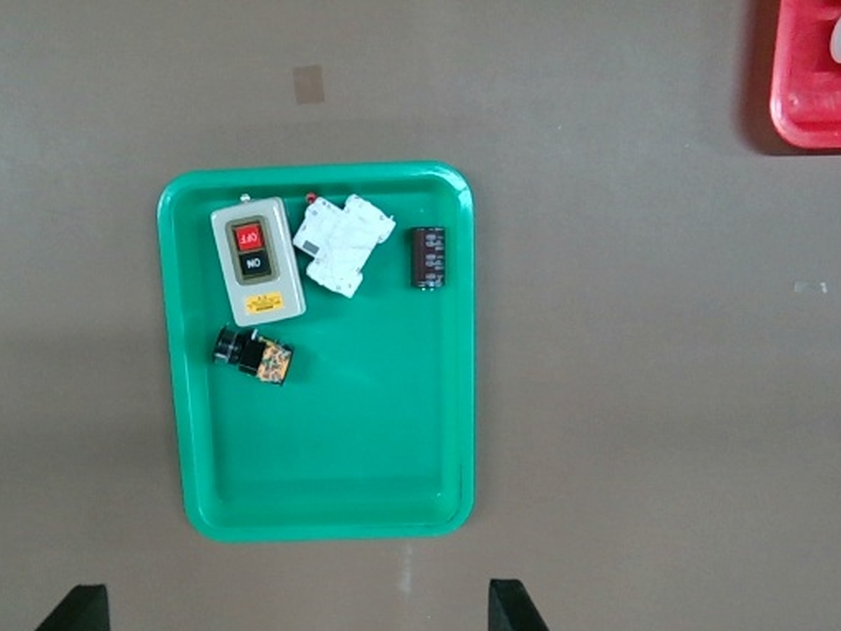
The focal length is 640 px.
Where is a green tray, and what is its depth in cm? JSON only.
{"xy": [358, 447], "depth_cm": 60.1}
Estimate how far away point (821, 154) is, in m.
0.543
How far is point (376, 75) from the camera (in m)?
0.536
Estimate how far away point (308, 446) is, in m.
0.602
